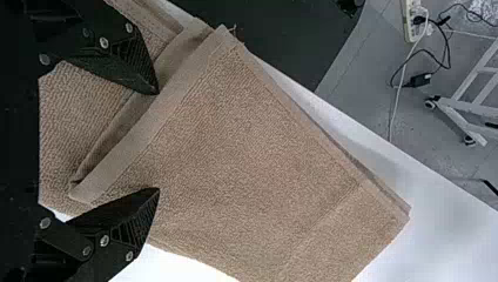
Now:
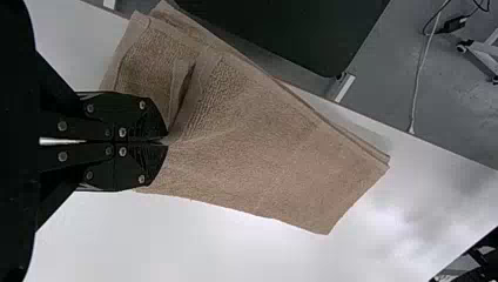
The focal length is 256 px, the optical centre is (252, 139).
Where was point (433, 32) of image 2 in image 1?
[401, 85]
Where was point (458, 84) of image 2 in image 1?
[431, 141]
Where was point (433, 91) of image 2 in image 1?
[408, 147]
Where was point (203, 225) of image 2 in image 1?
out of view
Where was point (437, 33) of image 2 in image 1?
[404, 86]
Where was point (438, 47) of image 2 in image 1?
[407, 103]
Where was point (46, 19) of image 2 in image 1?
out of view
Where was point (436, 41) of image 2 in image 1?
[404, 97]
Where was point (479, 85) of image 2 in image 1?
[452, 145]
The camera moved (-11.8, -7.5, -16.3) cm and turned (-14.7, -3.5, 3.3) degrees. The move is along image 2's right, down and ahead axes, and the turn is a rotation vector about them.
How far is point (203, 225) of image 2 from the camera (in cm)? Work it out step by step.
In image 1: out of view, so can't triangulate
Estimated depth ≈ 39.5 cm
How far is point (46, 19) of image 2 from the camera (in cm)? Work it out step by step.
In image 1: out of view, so can't triangulate
Estimated depth ≈ 21.1 cm
